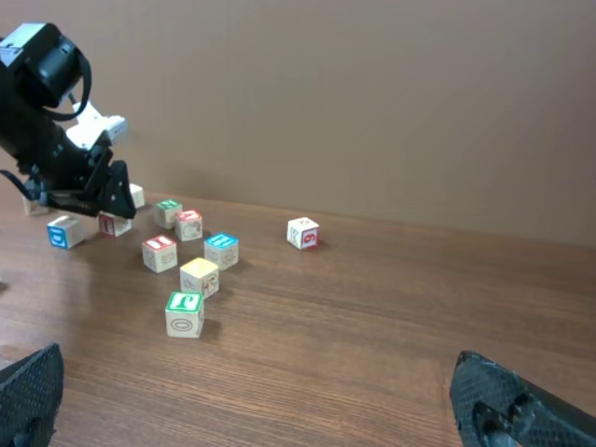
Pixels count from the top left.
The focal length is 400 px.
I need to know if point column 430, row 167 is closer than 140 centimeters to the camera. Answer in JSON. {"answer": true}
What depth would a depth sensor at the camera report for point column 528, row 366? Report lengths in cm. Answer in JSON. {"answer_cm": 37.0}
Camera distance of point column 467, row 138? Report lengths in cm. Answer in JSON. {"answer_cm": 56.2}
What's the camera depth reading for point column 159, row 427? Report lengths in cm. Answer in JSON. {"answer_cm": 27.4}
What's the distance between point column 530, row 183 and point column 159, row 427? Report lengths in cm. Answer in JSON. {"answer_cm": 54.6}
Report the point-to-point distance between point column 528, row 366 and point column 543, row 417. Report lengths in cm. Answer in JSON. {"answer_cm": 35.2}
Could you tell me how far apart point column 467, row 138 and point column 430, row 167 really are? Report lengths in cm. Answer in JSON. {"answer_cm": 5.9}
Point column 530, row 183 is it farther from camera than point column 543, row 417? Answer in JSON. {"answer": true}
